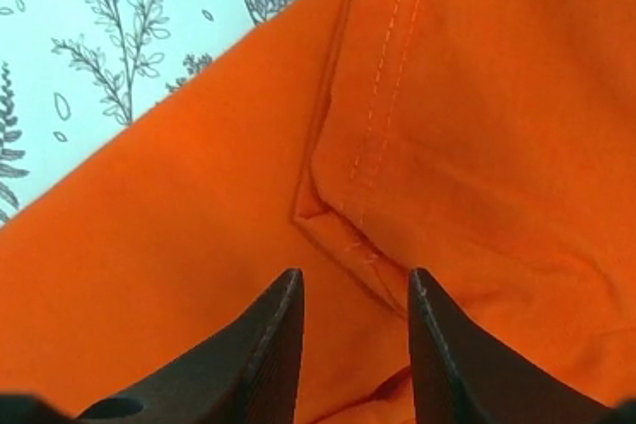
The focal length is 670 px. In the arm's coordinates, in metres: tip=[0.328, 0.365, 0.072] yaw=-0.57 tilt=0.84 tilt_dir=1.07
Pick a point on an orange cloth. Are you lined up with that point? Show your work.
Orange cloth: pixel (592, 86)
Spot straight below the gripper: (366, 259)
Error right in the picture ≈ 0.064 m
Error up in the picture ≈ 0.049 m
Picture right, in the arm's axes = (cos(yaw), sin(yaw)) = (cos(-0.57), sin(-0.57)) = (0.842, -0.540)
Picture up, in the arm's axes = (-sin(yaw), cos(yaw)) = (0.540, 0.842)
Move = error right · picture right + error up · picture up = 0.064 · (0.842, -0.540) + 0.049 · (0.540, 0.842) = (0.080, 0.007) m
Goal = tip + move = (0.328, 0.365) + (0.080, 0.007) = (0.408, 0.372) m
Distance to move = √(0.080² + 0.007²) = 0.080 m
Lined up (within 0.02 m)? 0.080 ≥ 0.02, so no
